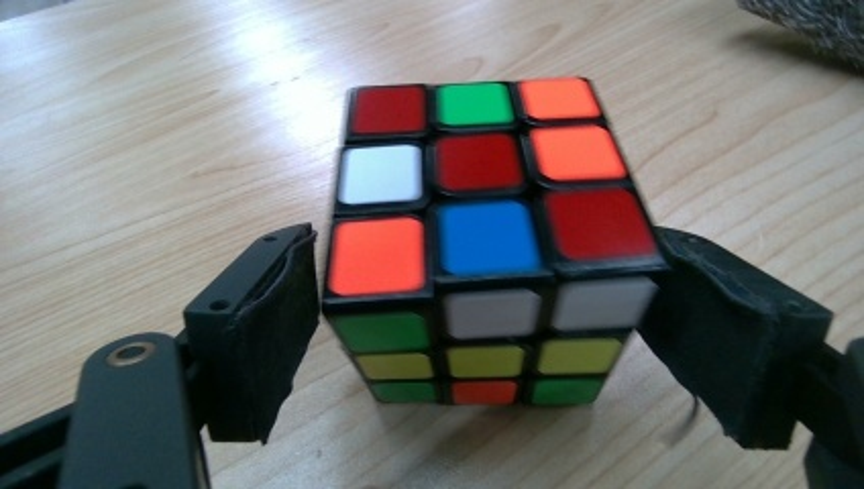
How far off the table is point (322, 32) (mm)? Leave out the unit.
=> 0
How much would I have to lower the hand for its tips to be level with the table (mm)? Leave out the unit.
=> 22
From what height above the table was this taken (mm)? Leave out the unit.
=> 115
